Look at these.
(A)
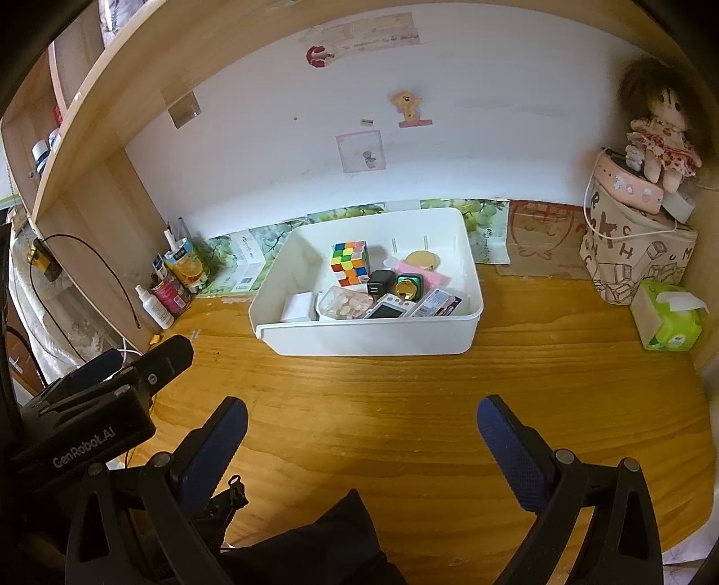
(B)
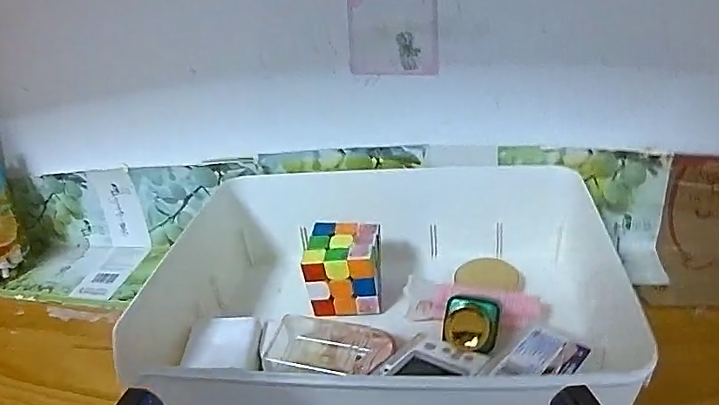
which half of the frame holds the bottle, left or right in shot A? Left
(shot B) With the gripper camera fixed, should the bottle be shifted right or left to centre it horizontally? Left
